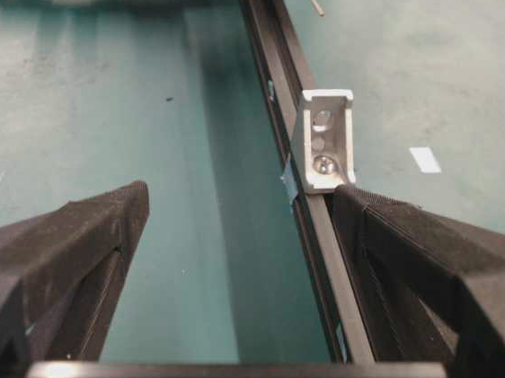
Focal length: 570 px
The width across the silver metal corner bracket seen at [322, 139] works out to 0.9 in.
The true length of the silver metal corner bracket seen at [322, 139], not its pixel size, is 1.5 in.
